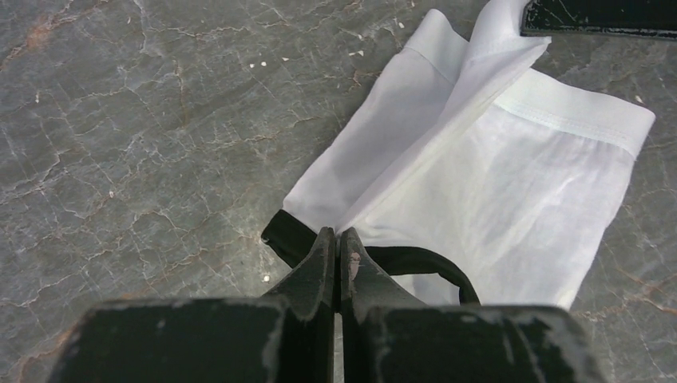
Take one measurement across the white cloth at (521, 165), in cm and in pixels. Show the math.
Physical size ≈ 16.7 cm
Edge pixels: (372, 91), (616, 212)
Apparent size = sqrt((616 - 372)^2 + (212 - 91)^2) = 272 px
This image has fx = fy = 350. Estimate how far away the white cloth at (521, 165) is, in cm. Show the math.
Distance from the camera = focal length * physical size / apparent size = 350 * 16.7 / 272 = 21.5 cm
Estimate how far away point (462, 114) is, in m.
0.178
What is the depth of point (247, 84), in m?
0.211
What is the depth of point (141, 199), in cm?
20.8
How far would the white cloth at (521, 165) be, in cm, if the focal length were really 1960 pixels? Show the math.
Distance from the camera = focal length * physical size / apparent size = 1960 * 16.7 / 272 = 120.3 cm
